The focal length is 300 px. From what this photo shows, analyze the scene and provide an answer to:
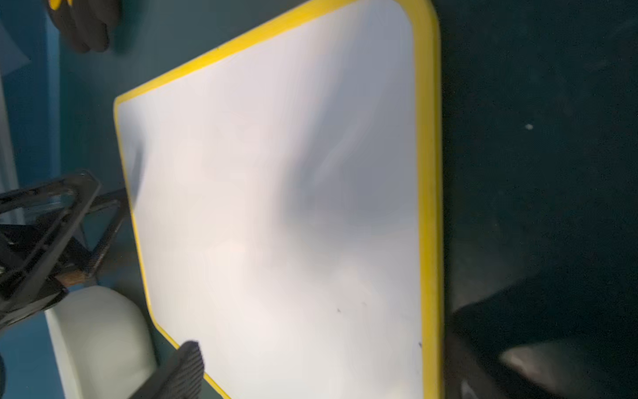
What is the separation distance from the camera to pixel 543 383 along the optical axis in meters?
0.083

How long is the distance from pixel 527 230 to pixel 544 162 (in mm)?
17

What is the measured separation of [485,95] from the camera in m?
0.078

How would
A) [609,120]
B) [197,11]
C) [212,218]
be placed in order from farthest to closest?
[212,218] > [197,11] > [609,120]

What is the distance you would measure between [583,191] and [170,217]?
0.728 feet

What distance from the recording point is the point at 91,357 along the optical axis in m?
0.278

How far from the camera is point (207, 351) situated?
219 millimetres

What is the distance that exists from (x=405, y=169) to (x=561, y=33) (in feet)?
0.153

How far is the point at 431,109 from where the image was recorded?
0.283ft

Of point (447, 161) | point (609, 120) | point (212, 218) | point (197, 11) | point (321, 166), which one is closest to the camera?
point (609, 120)

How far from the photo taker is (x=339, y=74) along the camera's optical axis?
0.336ft

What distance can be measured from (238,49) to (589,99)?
0.124 m

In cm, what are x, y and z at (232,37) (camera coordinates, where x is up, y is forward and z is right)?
(6.8, 13.2, -3.9)

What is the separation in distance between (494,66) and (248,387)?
20.3 cm

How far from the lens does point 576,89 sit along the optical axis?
67mm

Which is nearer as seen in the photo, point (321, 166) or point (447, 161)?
point (447, 161)

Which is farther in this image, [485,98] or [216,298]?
[216,298]

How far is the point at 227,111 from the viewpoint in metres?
0.145

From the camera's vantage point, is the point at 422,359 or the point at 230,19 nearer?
the point at 422,359

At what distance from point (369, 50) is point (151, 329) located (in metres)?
0.349

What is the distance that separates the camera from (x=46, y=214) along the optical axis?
0.653 feet

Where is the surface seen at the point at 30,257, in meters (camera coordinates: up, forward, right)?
(-0.034, 0.184, -0.182)

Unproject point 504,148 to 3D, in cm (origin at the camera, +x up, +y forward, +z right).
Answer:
(1.2, 7.8, 4.8)
